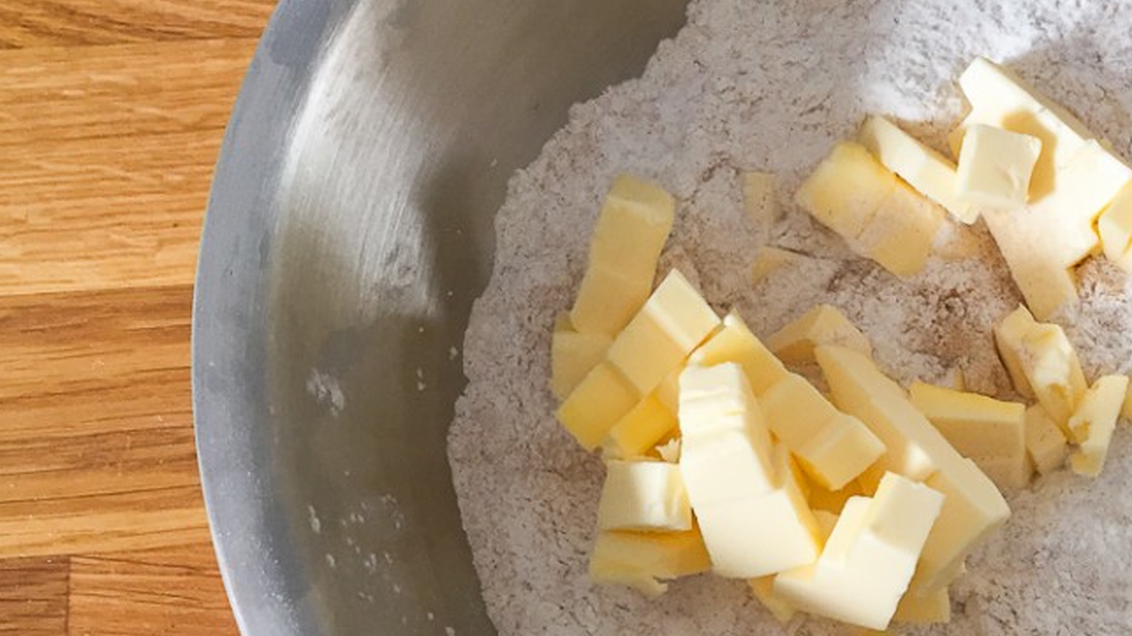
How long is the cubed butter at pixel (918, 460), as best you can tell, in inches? about 1.8 inches
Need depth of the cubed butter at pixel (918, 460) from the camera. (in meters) about 0.352 meters
